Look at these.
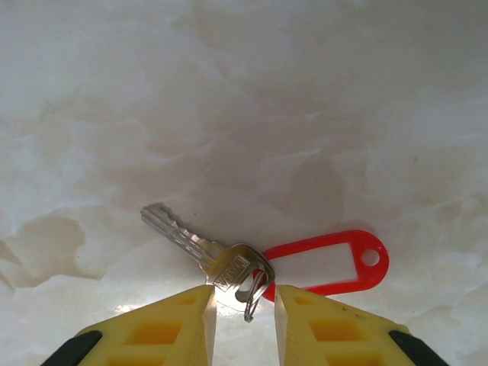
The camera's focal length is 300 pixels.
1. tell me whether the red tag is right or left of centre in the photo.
right
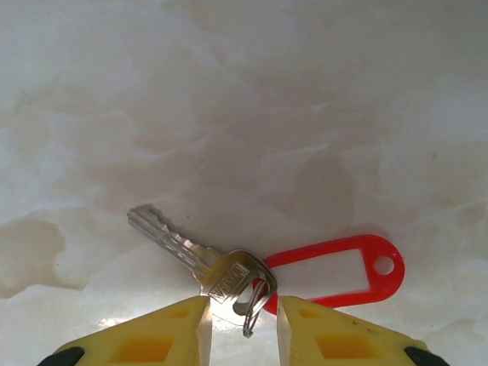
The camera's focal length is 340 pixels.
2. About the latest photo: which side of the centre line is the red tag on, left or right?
right
